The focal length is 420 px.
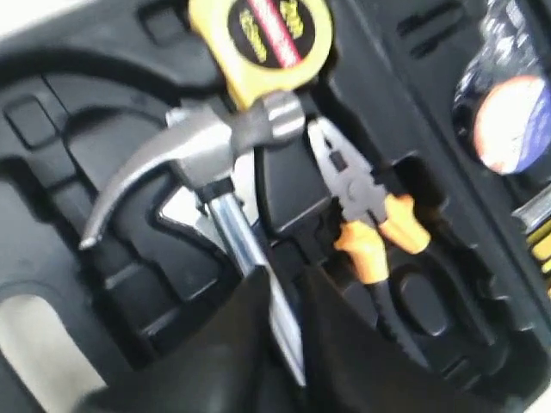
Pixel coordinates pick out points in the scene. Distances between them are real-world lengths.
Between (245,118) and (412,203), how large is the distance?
3.65 inches

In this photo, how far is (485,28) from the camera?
8.68 inches

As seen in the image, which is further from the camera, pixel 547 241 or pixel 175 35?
pixel 547 241

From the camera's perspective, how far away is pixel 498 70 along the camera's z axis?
22.1 centimetres

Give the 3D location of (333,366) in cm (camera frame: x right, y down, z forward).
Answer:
(1.0, 2.9, 7.1)

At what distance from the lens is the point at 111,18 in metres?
0.170

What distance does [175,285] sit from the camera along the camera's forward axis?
0.174m

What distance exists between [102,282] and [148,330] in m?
0.026

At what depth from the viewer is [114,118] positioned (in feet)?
0.559

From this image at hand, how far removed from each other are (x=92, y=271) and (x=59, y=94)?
0.229 feet

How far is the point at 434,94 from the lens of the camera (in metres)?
0.211

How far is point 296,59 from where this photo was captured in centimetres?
18.7

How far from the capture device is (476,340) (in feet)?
0.696

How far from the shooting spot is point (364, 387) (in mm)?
61

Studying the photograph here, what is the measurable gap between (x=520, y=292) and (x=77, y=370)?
0.208 m

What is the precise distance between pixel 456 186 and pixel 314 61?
0.094 m

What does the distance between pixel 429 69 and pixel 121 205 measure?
15.7 centimetres

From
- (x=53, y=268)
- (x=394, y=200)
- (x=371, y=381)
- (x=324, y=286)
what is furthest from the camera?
(x=394, y=200)

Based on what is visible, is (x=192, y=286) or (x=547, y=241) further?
(x=547, y=241)

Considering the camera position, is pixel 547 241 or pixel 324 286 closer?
pixel 324 286

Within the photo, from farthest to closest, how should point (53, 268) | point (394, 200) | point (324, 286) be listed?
point (394, 200) → point (53, 268) → point (324, 286)

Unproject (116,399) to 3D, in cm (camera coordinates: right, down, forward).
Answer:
(-2.0, 2.7, 5.4)

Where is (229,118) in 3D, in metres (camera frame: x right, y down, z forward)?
(-0.019, -0.030, 0.179)
